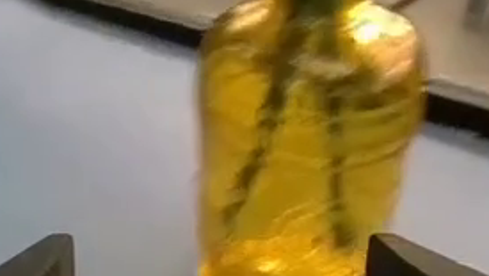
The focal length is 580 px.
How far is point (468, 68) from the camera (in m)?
2.215
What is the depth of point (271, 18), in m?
0.146
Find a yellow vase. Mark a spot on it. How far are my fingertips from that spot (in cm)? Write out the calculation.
Where the fingertips would meet: pixel (235, 263), depth ≈ 10.9 cm
Yellow vase: pixel (312, 79), depth ≈ 14.1 cm
Ahead = object depth − fingertip depth = 14.1 − 10.9 = 3.2 cm
Right of the fingertips ≈ 2.2 cm
Down from the fingertips ≈ -3.9 cm
Distance = √(ahead² + right² + down²) = √(3.2² + 2.2² + (-3.9)²) = 5.5 cm
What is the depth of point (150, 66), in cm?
37.2
